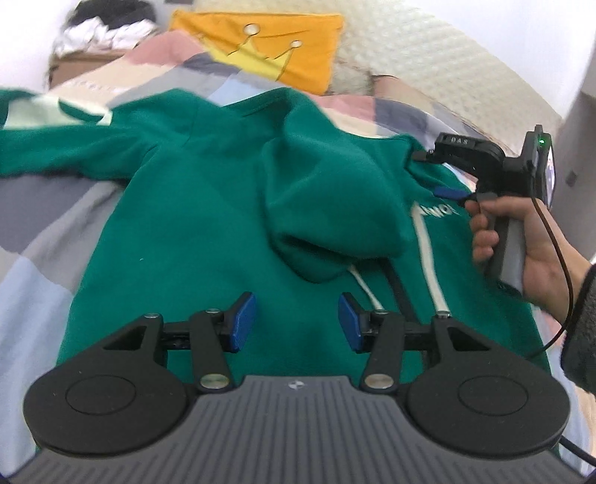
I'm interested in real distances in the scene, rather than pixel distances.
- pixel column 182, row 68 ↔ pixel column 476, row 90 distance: 43.6 inches
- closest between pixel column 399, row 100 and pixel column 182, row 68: pixel column 182, row 68
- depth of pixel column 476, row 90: 34.8 inches
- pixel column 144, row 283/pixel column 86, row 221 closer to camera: pixel column 144, row 283
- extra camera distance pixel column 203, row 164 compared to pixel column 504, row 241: 2.8 inches
